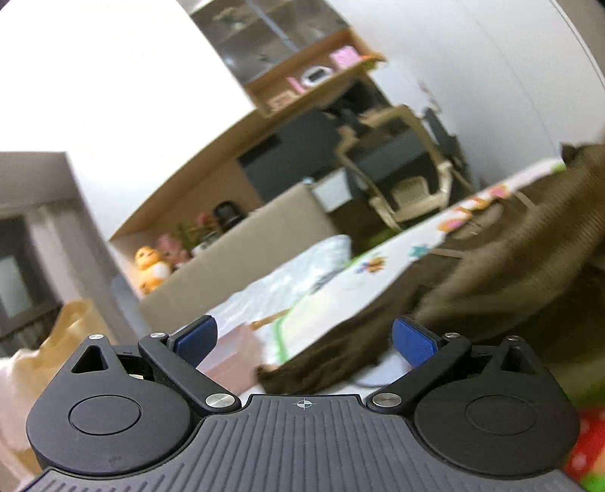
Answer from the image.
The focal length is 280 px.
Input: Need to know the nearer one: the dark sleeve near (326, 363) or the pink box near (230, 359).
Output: The dark sleeve
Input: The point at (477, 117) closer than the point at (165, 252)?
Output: Yes
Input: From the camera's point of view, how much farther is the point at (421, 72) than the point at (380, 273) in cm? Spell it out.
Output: Seventy-two centimetres
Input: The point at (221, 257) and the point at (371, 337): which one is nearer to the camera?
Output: The point at (371, 337)
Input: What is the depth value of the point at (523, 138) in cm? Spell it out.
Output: Eighty-two centimetres
